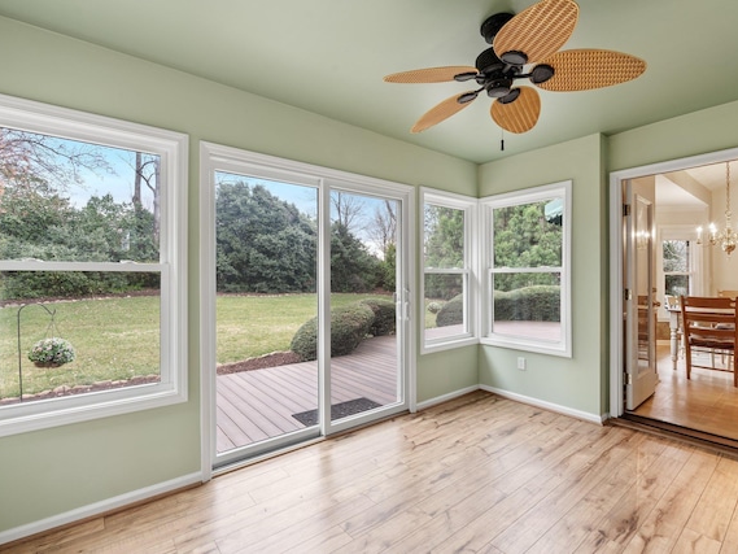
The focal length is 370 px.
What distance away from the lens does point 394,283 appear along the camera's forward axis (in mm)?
3535

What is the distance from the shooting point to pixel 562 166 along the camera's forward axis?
3523 millimetres

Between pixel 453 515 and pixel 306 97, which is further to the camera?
pixel 306 97

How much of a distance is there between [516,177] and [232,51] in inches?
116

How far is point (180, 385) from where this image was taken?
2.26m

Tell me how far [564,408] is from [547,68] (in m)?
3.05

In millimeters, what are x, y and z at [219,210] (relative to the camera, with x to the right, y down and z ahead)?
(-1032, -457, 2522)

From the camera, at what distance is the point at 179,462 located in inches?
89.2

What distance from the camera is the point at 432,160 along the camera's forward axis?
3760 millimetres

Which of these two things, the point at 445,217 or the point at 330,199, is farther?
the point at 445,217

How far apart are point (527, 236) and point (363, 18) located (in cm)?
279

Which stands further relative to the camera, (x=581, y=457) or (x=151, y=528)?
(x=581, y=457)

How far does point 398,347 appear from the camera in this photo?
3.55 meters

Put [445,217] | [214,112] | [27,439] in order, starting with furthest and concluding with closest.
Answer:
[445,217] > [214,112] > [27,439]

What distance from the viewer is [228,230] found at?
2564 millimetres

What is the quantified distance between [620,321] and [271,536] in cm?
326

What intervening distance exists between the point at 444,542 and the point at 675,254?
26.0 ft

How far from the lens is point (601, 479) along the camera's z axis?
2.39 meters

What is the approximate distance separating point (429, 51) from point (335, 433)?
280cm

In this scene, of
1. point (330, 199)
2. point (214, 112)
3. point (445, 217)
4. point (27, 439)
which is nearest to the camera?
point (27, 439)

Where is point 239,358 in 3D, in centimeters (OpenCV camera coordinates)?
(-93, 58, 261)

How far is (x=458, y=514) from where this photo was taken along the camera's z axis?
205 cm

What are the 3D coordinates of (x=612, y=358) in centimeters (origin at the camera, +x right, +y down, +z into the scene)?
(218, 73, 336)
